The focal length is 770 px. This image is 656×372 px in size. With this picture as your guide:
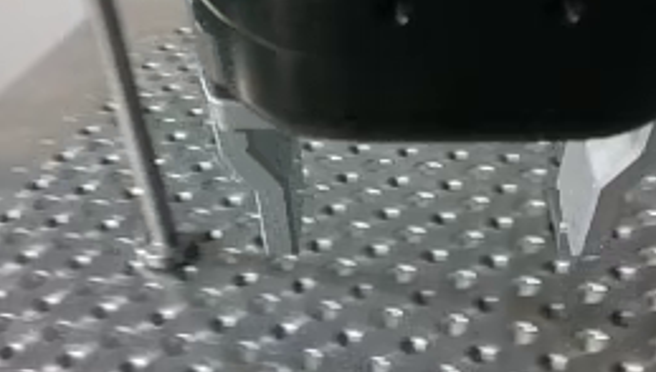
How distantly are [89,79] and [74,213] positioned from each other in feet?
0.363

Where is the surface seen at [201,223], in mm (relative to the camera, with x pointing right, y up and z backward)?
(-46, -14, -282)

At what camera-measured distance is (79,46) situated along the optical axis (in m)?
0.417

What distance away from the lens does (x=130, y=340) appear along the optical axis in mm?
240

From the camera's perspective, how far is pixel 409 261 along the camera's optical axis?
255 millimetres

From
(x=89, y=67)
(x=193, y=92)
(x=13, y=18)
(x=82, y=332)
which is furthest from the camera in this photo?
(x=13, y=18)

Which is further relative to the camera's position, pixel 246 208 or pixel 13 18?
pixel 13 18

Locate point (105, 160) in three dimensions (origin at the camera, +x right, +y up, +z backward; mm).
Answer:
(-92, 10, -325)

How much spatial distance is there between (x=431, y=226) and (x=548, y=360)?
0.224 feet

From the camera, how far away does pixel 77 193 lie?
12.12 inches

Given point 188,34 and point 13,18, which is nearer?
point 188,34

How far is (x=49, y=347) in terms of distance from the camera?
0.788 ft

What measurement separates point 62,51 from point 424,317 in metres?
0.269

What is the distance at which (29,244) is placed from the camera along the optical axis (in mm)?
283

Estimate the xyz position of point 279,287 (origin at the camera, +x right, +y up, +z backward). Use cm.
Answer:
(-1.6, -3.3, -25.2)

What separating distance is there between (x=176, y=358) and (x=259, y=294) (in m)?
0.033

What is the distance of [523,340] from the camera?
0.741 feet

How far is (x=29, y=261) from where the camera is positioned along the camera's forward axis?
27.5 cm

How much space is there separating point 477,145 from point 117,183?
143mm

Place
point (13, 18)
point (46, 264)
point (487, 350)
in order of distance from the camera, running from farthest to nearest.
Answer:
point (13, 18)
point (46, 264)
point (487, 350)

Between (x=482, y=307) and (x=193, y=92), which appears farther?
(x=193, y=92)

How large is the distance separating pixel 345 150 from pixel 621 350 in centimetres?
13.7

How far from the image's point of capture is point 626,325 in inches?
8.81
